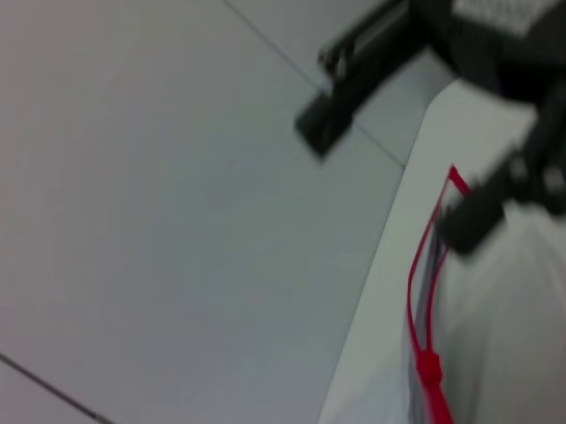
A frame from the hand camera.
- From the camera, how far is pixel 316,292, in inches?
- 22.7 inches
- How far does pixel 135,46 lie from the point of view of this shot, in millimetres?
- 498 millimetres
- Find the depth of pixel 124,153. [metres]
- 0.467 metres
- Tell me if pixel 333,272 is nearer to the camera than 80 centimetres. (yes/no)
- yes
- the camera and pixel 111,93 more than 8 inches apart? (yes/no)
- yes
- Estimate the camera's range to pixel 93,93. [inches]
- 18.1 inches
